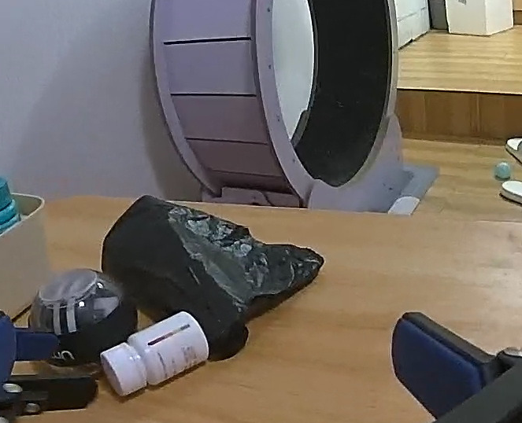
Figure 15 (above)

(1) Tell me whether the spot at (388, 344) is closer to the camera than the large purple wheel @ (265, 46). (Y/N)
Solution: Y
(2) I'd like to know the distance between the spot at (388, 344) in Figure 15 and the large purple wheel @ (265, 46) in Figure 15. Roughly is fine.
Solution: 0.86 m
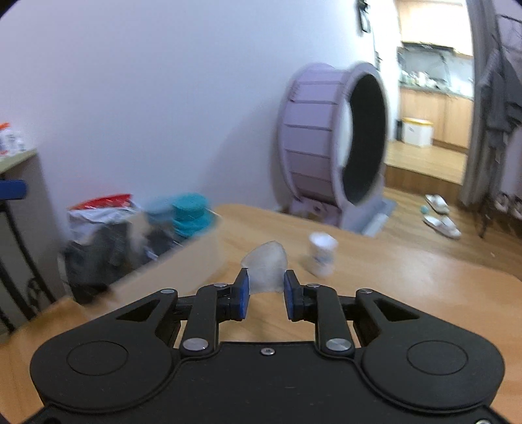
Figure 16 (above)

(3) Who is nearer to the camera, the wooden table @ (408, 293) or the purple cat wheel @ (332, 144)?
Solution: The wooden table
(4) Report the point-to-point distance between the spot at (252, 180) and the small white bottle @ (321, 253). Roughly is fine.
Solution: 0.94 m
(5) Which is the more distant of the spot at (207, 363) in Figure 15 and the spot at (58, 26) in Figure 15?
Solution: The spot at (58, 26) in Figure 15
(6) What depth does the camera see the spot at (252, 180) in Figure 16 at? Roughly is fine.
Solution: 1.18 m
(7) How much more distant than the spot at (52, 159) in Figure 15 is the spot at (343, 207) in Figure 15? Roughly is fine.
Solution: 0.29 m
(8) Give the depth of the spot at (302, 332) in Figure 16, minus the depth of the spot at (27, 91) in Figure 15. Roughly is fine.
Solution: -0.89 m
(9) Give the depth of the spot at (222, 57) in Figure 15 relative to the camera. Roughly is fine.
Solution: 1.15 m
